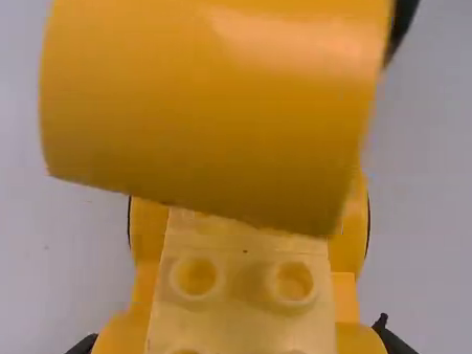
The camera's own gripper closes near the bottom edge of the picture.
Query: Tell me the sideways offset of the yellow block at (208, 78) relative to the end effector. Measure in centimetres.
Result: left by 0.3
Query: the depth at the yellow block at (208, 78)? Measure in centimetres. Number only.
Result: 3.7
